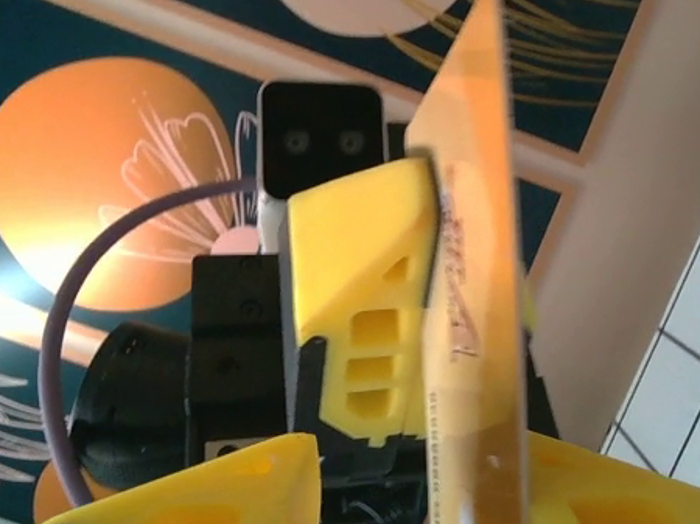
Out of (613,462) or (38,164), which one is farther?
(38,164)

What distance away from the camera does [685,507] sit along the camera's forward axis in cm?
6.5

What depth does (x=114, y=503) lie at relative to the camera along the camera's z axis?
0.072 metres

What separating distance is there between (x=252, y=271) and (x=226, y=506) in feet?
0.382

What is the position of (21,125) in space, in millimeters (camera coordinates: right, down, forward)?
(-327, -137, 625)

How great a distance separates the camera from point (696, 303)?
20.10 inches

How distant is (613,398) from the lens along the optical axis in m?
0.602

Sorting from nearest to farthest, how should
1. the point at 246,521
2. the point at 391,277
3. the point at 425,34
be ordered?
the point at 246,521
the point at 391,277
the point at 425,34

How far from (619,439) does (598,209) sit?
0.734 ft

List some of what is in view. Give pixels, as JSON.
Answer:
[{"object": "card", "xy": [476, 324]}]

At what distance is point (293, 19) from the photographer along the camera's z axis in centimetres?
59.3

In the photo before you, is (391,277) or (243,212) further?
(243,212)

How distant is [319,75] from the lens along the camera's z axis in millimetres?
603

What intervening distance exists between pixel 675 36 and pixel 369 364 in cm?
59.2

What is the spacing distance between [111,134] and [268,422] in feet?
1.723

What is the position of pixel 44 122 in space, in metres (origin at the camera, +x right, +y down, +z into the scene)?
(-0.304, -0.140, 0.623)

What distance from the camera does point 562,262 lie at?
62.1 cm

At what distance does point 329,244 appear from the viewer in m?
0.115
